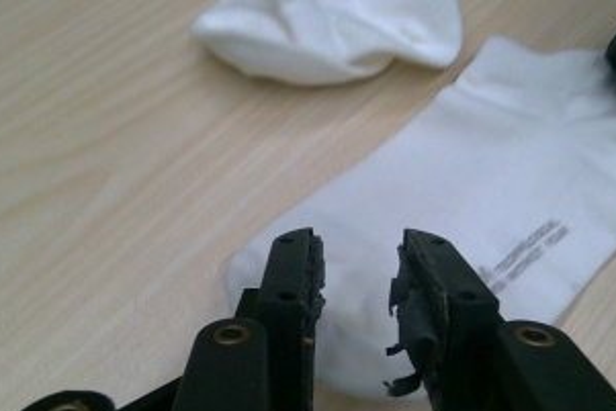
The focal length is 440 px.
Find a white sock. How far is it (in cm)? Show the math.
Position in the image: (531, 168)
Edges: (408, 124), (563, 309)
Span in pixels = sqrt((563 - 408)^2 + (309 - 124)^2) = 241 px
Actual span ≈ 8.3 cm
Depth = focal length * actual span / span in pixels = 440 * 8.3 / 241 = 15.2 cm
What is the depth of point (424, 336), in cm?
7.8
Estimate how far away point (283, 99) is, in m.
0.174
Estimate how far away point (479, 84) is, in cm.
17.7
